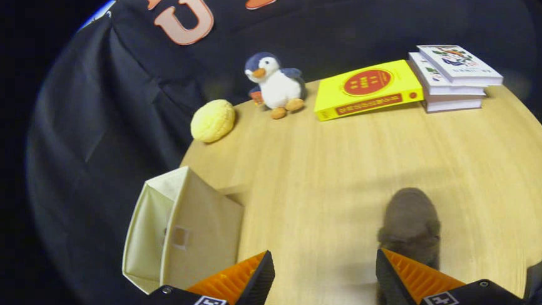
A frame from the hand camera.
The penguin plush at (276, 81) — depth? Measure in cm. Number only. 57.2
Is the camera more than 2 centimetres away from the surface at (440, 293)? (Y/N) Y
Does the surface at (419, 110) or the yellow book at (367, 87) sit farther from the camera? yellow book at (367, 87)
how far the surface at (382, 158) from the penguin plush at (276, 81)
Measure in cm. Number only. 39.2
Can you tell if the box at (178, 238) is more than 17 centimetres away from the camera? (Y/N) Y
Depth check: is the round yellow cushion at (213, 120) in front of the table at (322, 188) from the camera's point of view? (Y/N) N
